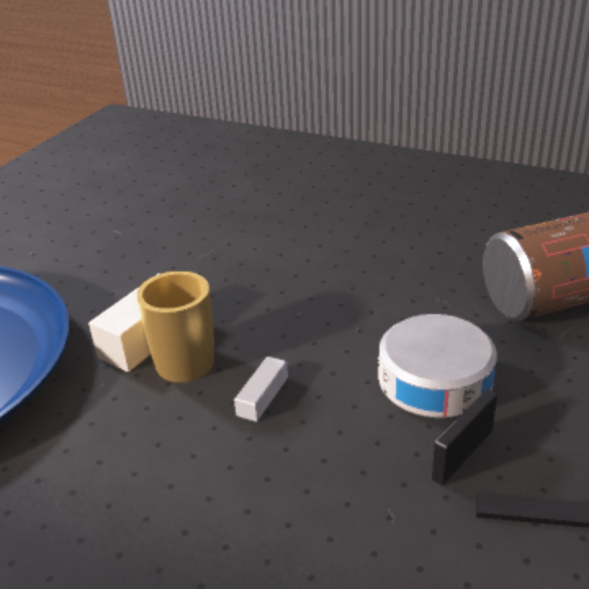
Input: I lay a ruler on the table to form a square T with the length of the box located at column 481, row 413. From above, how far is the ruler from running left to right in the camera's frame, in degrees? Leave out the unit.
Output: 45
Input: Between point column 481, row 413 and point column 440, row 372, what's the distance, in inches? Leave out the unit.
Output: 1.8
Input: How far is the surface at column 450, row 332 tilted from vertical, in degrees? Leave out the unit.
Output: 90
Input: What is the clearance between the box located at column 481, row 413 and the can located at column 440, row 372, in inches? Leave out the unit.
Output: 0.5
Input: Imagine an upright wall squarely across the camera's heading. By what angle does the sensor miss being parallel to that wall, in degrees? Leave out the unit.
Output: 35
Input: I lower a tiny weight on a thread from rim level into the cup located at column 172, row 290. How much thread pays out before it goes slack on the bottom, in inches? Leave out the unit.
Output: 2.6
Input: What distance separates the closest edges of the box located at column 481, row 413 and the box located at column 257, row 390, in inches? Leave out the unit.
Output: 5.2
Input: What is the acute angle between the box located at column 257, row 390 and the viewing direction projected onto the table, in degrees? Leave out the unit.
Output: 27
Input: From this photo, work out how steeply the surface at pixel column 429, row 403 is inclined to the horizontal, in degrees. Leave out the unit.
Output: 90
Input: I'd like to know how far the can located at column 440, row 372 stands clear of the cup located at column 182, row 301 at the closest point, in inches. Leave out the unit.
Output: 5.0
